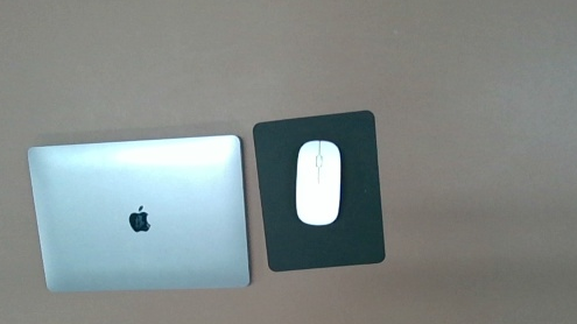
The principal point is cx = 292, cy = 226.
Input: pos of the silver laptop relative to cam, x right, y down, z forward, in cm
Output: (-20.7, -1.6, 63.4)
Input: Give the position of the mouse in the camera frame (x right, y down, z forward), in cm.
Output: (3.4, -9.0, 59.4)
